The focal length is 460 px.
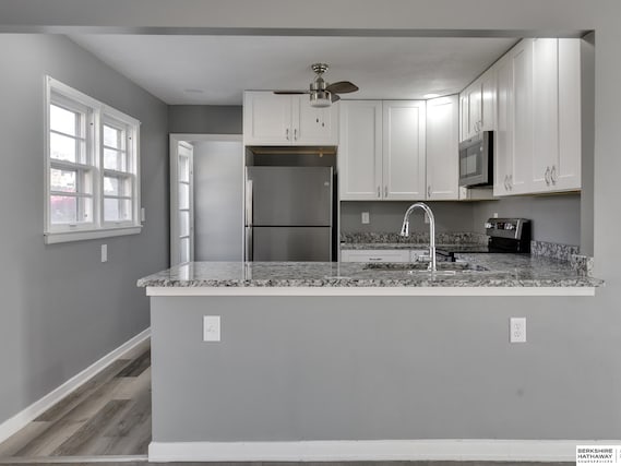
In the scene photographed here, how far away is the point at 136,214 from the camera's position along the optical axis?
4.02m

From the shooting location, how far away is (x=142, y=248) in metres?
4.18

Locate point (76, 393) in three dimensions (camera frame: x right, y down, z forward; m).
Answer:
(-1.53, 1.05, 3.01)

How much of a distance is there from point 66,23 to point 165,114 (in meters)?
2.70

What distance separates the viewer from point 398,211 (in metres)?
4.87

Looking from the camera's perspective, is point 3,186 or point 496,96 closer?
point 3,186

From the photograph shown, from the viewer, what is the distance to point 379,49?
3130mm

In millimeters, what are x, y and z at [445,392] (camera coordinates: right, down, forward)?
(630, 743, 2161)

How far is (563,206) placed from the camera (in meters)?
2.99

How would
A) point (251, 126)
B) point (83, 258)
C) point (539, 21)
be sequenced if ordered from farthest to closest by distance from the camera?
1. point (251, 126)
2. point (83, 258)
3. point (539, 21)

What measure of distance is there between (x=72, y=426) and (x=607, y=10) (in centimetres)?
340

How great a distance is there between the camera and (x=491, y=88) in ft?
11.2

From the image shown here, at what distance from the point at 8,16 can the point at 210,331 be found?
167cm

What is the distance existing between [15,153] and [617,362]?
321cm

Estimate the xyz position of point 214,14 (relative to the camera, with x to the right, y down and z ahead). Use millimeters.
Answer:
(-433, -984, 2079)

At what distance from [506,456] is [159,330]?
1714 mm

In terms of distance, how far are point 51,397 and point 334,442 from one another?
1.82 meters

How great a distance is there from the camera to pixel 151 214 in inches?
173

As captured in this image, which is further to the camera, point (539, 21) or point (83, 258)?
point (83, 258)

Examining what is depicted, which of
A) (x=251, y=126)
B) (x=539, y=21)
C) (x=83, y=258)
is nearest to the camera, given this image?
(x=539, y=21)

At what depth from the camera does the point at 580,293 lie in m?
2.12

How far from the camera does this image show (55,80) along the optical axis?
9.22 feet

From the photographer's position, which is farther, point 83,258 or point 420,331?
point 83,258
